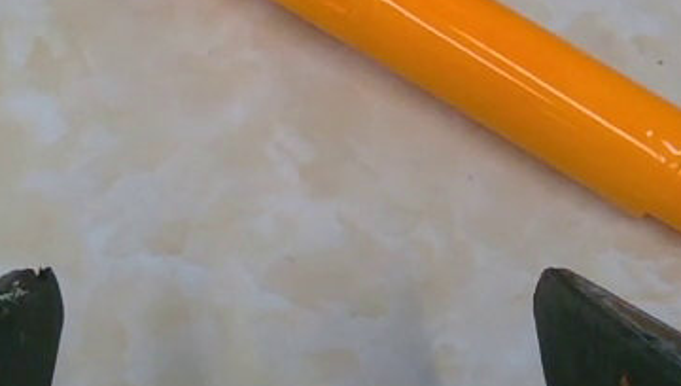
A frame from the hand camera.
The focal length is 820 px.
(1) Please give distance of pixel <589, 218> from the orange toy microphone at <401, 2>. I need it in m. Roughly is fine.
Solution: About 0.08 m.
(2) How distant is pixel <640, 110> from pixel <375, 343>? I need it in m. Roughly is fine.
Solution: About 0.09 m.
(3) How far into the scene is the orange toy microphone at <401, 2>, counting from the camera? I need it in m. Roughly is fine.
Solution: About 0.23 m.
(4) How far is pixel <375, 343> from me, looking through this camera? I need it in m. Roughly is fine.
Solution: About 0.22 m.
(5) Pixel <640, 110> or pixel <324, 61>: which one is farther away from the camera?
Solution: Pixel <324, 61>.
(6) What's the length of the vector from pixel <453, 101> to pixel <4, 84>? I need it in m. Roughly is fine.
Solution: About 0.14 m.
(7) How far is it from pixel <324, 61> over to pixel <638, 14>? I need it in m. Roughly is fine.
Solution: About 0.11 m.
